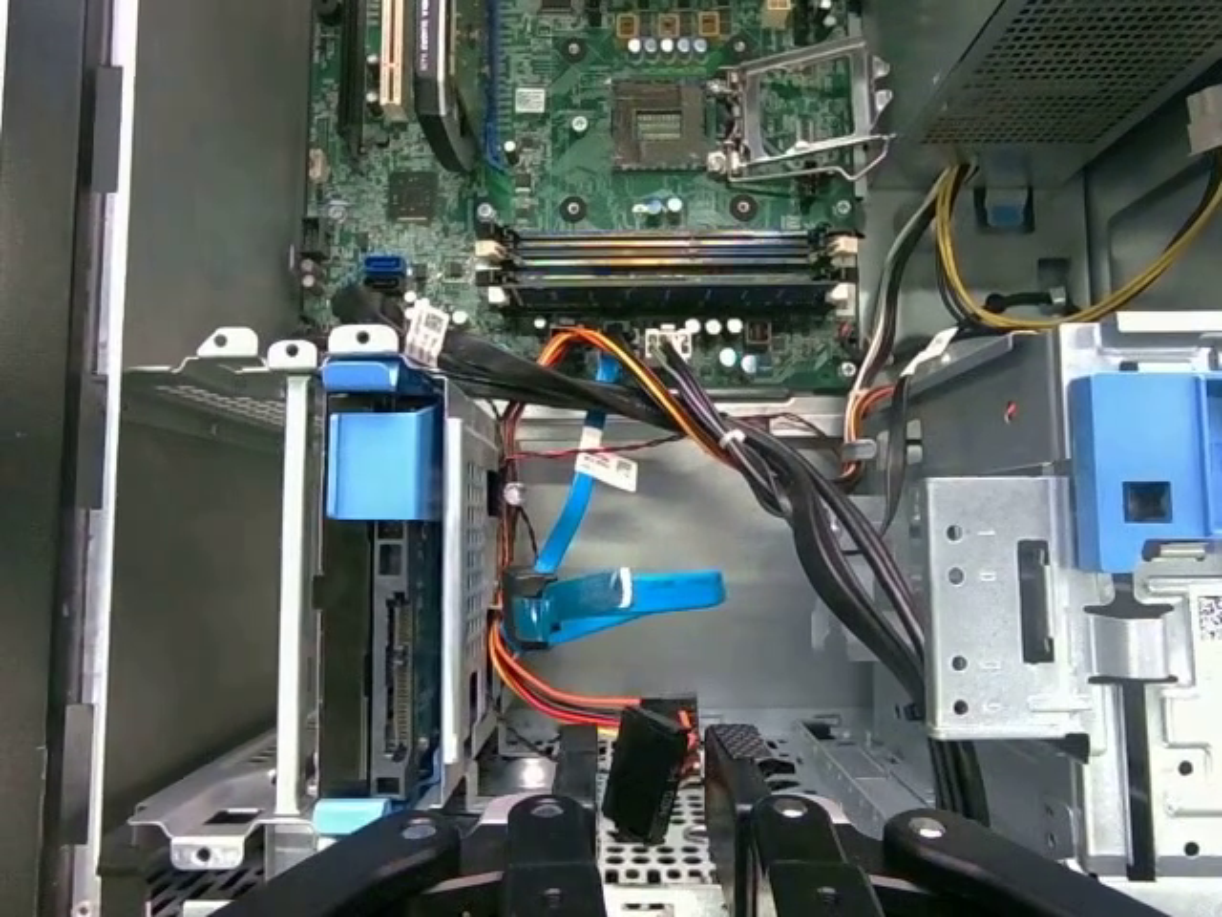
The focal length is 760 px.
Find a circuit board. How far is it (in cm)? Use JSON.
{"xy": [596, 142], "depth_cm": 33.6}
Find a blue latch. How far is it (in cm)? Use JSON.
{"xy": [1142, 428], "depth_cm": 17.0}
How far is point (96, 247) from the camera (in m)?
0.178
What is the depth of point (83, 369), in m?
0.175
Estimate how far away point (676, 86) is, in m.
0.335
